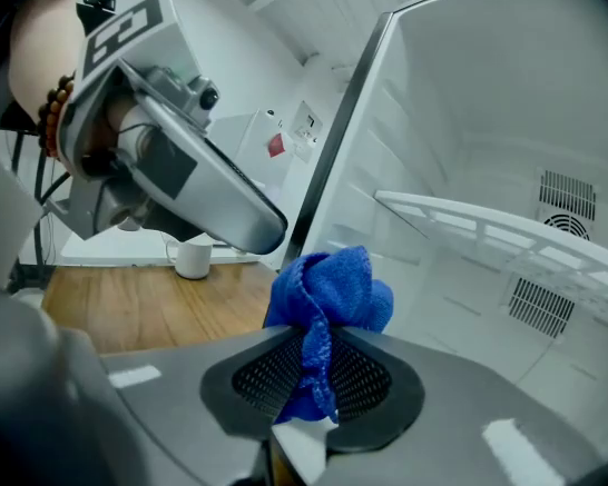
Question: how far away is the bunched blue cloth located at column 331, row 290 from the camera in this shot
Answer in mm. Use a full sentence.
Answer: From the lens, the bunched blue cloth located at column 331, row 290 is about 102 mm away.

Question: Pixel column 429, row 166 and pixel column 290, row 151: which of them is farther from the lens? Use a full sentence.
Answer: Comparing pixel column 290, row 151 and pixel column 429, row 166, the more distant object is pixel column 290, row 151.

Question: Please give distance of pixel column 464, row 296 from the bunched blue cloth located at column 331, row 290. Answer in mm. Use a full sentence.
Answer: The distance separating pixel column 464, row 296 and the bunched blue cloth located at column 331, row 290 is roughly 207 mm.

Question: Which is farther from the spot the photo was taken from, pixel column 329, row 111 or pixel column 422, row 199? Use a full sentence.
Answer: Measured from the camera, the farther of pixel column 329, row 111 and pixel column 422, row 199 is pixel column 329, row 111.

Question: Can you tell how far pixel column 376, row 271 is from the camera, in mm? Use a full sentence.
Answer: The distance between the lens and pixel column 376, row 271 is 149 mm.

